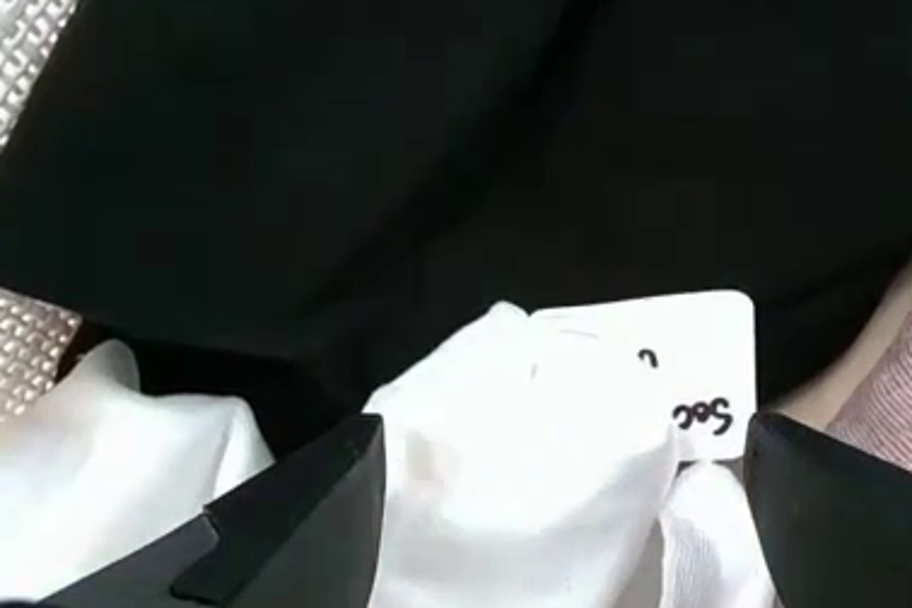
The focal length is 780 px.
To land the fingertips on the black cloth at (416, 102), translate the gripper 2 centimetres left, 4 centimetres up and 6 centimetres forward.
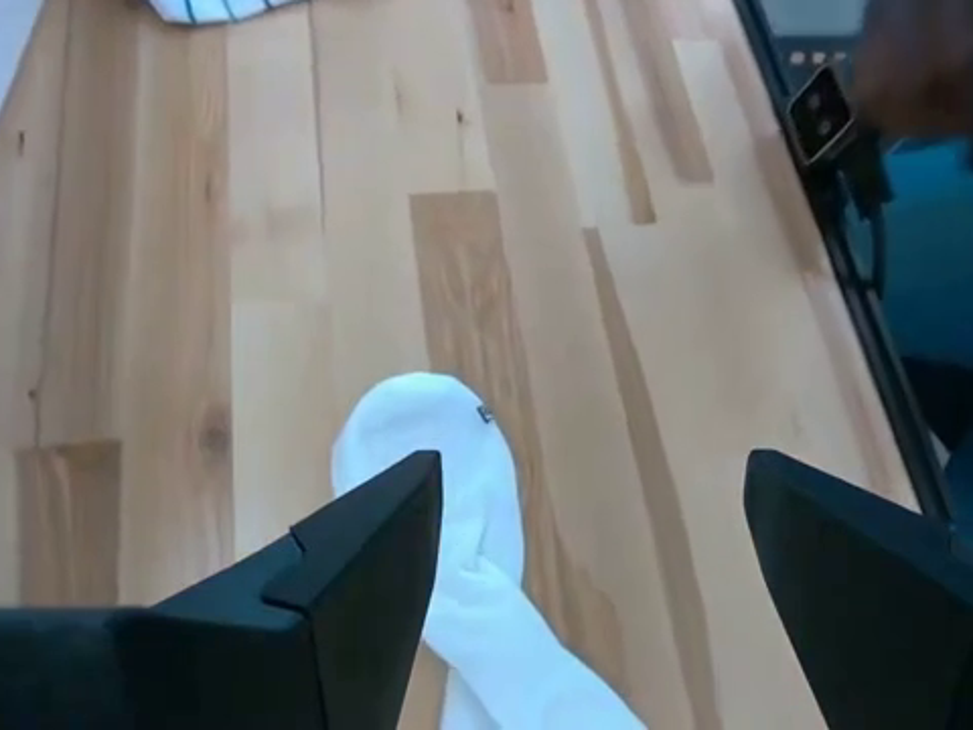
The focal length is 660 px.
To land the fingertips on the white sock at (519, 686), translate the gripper 1 centimetre left, 15 centimetres down and 10 centimetres forward.
